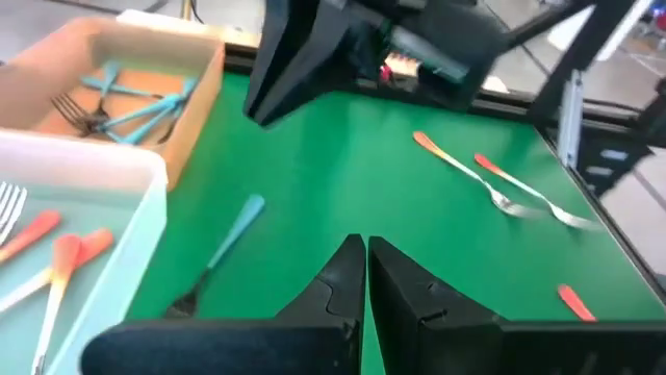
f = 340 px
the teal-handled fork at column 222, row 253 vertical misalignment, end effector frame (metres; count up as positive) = -0.10
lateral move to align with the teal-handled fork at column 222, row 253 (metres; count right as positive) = -0.11
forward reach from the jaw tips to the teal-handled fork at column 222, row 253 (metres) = 0.17
